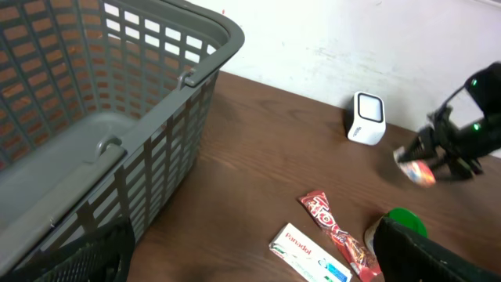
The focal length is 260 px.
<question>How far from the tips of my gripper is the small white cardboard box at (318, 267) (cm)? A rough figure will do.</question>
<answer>36cm</answer>
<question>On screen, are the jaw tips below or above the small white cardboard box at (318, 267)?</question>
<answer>above</answer>
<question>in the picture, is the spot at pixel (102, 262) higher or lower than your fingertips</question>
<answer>lower</answer>
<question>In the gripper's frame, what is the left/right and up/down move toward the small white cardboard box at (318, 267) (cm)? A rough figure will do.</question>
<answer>10cm to the right / 28cm down</answer>
